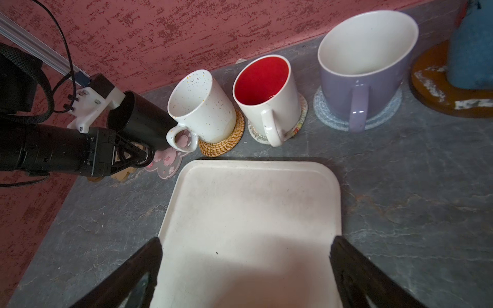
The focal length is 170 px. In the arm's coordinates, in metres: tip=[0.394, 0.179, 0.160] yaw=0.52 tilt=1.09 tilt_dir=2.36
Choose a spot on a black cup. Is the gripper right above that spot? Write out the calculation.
Black cup: pixel (144, 125)
Going straight down, the gripper lands at: (297, 256)
Gap right in the picture: about -0.220 m
Gap up in the picture: about 0.194 m
Picture right, in the arm's axes = (cos(yaw), sin(yaw)) = (cos(0.52), sin(0.52)) = (0.868, 0.497)
Picture up, in the arm's axes = (-sin(yaw), cos(yaw)) = (-0.497, 0.868)
Move = gap right * picture right + gap up * picture up = -0.220 * (0.868, 0.497) + 0.194 * (-0.497, 0.868) = (-0.287, 0.059) m
Target = tip + move = (0.394, 0.179) + (-0.287, 0.059) = (0.107, 0.238) m
Length of the move = sqrt((-0.287)^2 + 0.059^2) = 0.293 m
Lined up (within 0.02 m)? 0.293 >= 0.02, so no
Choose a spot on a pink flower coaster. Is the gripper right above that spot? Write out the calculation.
Pink flower coaster: pixel (166, 160)
Going straight down, the gripper lands at: (297, 256)
Gap right in the picture: about -0.255 m
Gap up in the picture: about 0.180 m
Picture right, in the arm's axes = (cos(yaw), sin(yaw)) = (cos(0.52), sin(0.52)) = (0.868, 0.497)
Picture up, in the arm's axes = (-sin(yaw), cos(yaw)) = (-0.497, 0.868)
Move = gap right * picture right + gap up * picture up = -0.255 * (0.868, 0.497) + 0.180 * (-0.497, 0.868) = (-0.311, 0.030) m
Target = tip + move = (0.394, 0.179) + (-0.311, 0.030) = (0.083, 0.209) m
Length of the move = sqrt((-0.311)^2 + 0.030^2) = 0.312 m
Lined up (within 0.02 m)? 0.312 >= 0.02, so no
